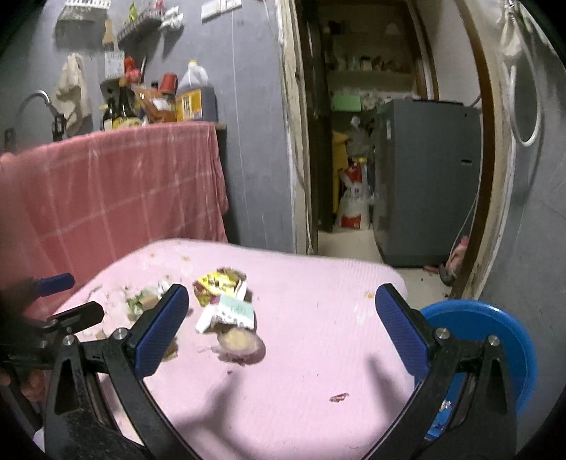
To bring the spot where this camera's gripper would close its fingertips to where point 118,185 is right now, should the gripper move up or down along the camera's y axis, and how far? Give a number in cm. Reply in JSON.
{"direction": "up", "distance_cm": 11.2}

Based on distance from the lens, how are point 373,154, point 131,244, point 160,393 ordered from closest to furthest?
point 160,393 → point 131,244 → point 373,154

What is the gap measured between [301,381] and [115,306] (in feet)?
0.79

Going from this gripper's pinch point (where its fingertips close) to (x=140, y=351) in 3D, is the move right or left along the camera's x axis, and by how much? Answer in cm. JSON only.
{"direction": "left", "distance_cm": 5.1}

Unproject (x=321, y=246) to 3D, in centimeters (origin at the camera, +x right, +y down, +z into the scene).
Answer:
(27.3, 14.0, 137.8)

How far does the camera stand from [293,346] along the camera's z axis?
0.552 feet

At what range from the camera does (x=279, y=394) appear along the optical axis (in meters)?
0.12

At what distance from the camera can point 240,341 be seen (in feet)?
0.54

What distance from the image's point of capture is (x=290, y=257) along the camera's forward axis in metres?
0.33

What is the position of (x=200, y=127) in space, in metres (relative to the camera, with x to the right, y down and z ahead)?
(-0.216, -0.268, 0.527)

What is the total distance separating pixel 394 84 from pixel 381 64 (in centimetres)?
20.5

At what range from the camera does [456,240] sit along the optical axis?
0.81 m

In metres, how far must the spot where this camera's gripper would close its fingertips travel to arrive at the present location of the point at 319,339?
0.09

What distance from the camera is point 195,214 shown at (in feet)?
1.81

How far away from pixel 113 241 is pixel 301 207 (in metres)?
0.54

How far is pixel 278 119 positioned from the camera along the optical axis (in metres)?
0.60

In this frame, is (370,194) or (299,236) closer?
(299,236)

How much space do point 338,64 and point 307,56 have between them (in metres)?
1.23

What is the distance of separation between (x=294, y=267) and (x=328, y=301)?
86 mm

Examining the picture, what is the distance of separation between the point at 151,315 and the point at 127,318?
0.606 ft

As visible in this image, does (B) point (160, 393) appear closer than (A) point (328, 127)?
Yes

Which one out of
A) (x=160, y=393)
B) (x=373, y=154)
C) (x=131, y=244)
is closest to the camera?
(x=160, y=393)

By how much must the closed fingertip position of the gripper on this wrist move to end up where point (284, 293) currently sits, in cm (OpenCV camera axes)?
(0.6, 4.2, 11.3)

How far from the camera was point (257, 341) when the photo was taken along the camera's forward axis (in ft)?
0.57

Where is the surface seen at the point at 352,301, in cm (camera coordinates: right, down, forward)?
(7.8, 8.1, 21.2)

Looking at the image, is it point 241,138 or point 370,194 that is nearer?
point 241,138

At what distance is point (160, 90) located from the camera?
0.60 metres
